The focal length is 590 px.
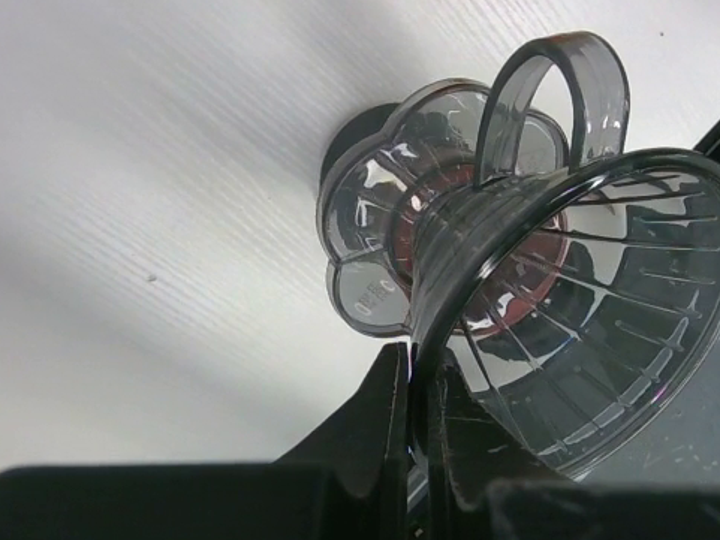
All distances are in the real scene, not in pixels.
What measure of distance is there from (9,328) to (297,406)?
0.167 m

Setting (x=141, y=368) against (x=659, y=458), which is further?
(x=659, y=458)

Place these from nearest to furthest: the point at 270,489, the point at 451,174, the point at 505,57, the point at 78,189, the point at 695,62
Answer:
the point at 270,489, the point at 451,174, the point at 78,189, the point at 505,57, the point at 695,62

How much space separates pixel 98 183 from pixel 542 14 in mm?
257

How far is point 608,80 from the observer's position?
13.7cm

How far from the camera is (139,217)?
31.8cm

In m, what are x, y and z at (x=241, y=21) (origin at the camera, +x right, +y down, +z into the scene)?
(-0.057, -0.121, 0.294)

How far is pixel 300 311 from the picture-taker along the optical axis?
1.182 ft

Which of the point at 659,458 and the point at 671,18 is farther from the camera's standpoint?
the point at 659,458

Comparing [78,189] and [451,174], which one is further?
[78,189]

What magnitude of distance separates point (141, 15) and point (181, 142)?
60 millimetres

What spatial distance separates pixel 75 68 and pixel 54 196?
0.064 m

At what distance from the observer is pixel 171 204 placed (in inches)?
12.56

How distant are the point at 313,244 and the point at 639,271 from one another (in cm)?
20.7

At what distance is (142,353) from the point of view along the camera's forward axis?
347mm

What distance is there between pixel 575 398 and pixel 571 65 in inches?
4.20

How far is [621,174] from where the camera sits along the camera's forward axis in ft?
0.390

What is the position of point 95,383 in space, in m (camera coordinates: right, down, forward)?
(-0.151, 0.065, 0.346)

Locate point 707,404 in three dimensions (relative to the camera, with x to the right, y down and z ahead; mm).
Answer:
(306, 119, 484)

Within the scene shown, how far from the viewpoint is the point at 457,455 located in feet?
0.257

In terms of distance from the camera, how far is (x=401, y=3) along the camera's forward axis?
1.010ft

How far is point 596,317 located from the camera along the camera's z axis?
0.185 metres

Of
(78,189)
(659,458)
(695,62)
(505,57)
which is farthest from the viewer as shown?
(659,458)
